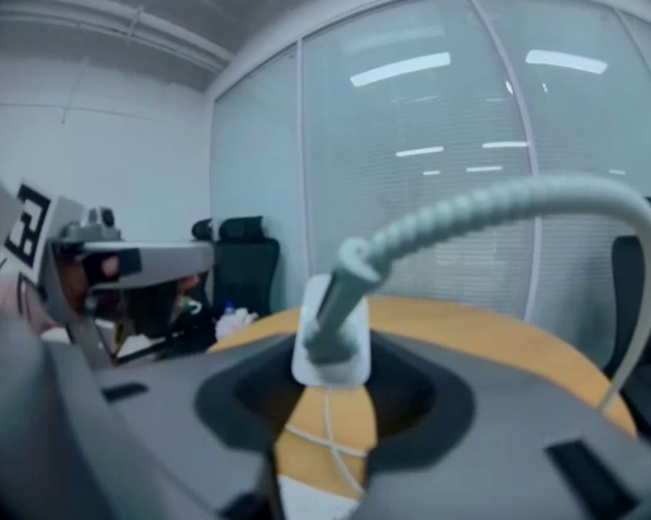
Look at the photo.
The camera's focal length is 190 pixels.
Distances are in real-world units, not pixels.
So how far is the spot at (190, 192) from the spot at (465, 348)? About 217 cm.
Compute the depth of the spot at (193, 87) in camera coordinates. About 131 cm.
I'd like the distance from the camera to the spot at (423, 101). About 60 cm.
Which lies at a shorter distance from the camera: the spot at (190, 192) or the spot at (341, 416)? The spot at (341, 416).
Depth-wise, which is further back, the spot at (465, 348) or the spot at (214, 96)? The spot at (214, 96).
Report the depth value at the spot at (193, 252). About 13 cm.
